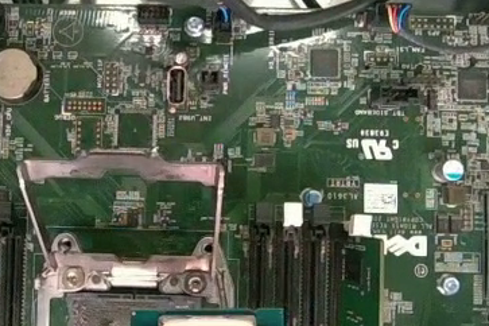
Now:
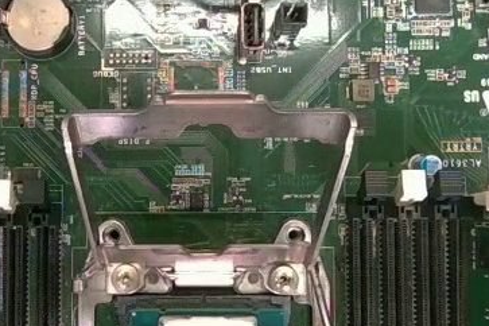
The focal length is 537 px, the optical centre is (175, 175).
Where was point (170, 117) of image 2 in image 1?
[95, 164]
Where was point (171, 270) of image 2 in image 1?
[109, 273]
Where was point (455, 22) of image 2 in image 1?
[342, 84]
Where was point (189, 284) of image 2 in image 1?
[122, 285]
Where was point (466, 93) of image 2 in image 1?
[348, 141]
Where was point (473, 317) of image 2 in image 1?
[341, 317]
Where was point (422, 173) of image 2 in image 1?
[299, 205]
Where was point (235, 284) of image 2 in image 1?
[159, 286]
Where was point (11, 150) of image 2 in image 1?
out of view
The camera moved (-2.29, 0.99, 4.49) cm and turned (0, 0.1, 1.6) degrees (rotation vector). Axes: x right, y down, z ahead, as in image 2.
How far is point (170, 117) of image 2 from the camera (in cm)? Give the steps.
In image 1: (95, 164)
Lens distortion: small
With the camera's turn undone = (95, 164) rotated by (0, -0.1, -1.6) degrees = (94, 166)
Shift in x = 94 - 170 = -76 px
Pixels from centre = 94 - 175 = -81 px
Depth = (focal length * move right - pixels from centre * move ahead) / shift = (537 * (-2.29) - (-81) * 4.49) / (-76) = (-1229.73 - (-363.69)) / (-76) = -866.04 / (-76) = 11.4 cm
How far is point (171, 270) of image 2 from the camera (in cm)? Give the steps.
In image 1: (109, 273)
Lens distortion: small
With the camera's turn undone = (109, 273) rotated by (0, -0.1, -1.6) degrees = (111, 275)
Shift in x = 111 - 171 = -60 px
Pixels from centre = 111 - 175 = -64 px
Depth = (focal length * move right - pixels from centre * move ahead) / shift = (537 * (-2.29) - (-64) * 4.49) / (-60) = (-1229.73 - (-287.36)) / (-60) = -942.37 / (-60) = 15.7 cm
